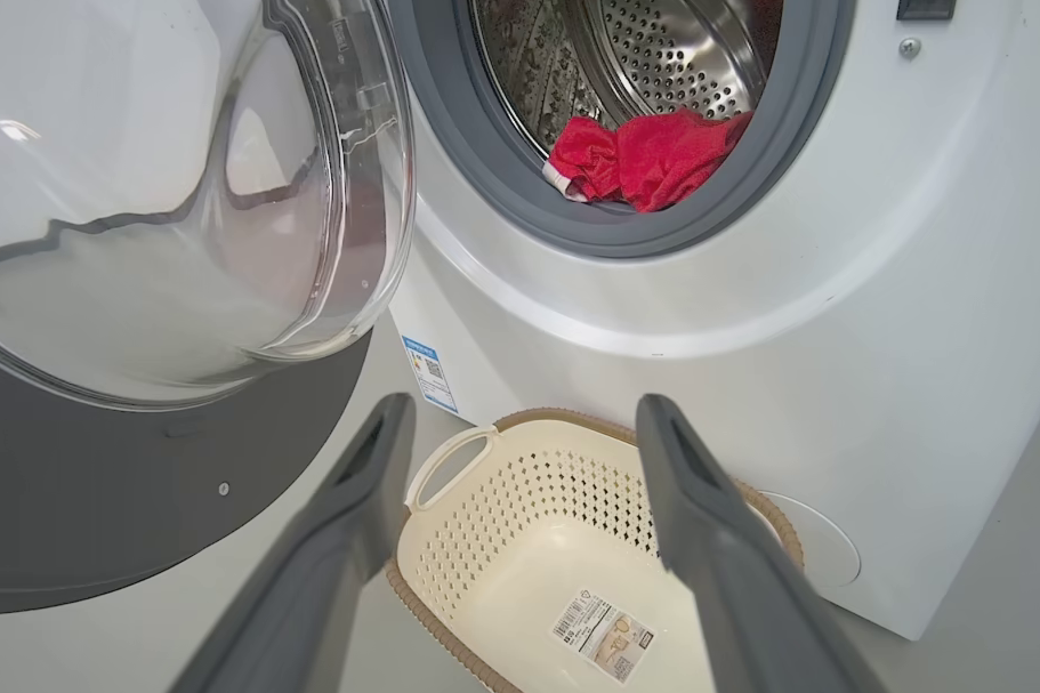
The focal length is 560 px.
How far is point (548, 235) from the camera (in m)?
0.468
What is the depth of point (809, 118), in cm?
29.4
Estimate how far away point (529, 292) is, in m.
0.526
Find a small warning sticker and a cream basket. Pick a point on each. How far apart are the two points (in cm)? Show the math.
Small warning sticker: at (596, 629), depth ≈ 52.1 cm
Cream basket: at (525, 540), depth ≈ 60.9 cm
Difference across the image ≈ 8.5 cm
Depth difference = 60.9 − 52.1 = 8.8 cm
Total distance = √(difference across the image² + depth difference²) = √(8.5² + 8.8²) = 12.2 cm
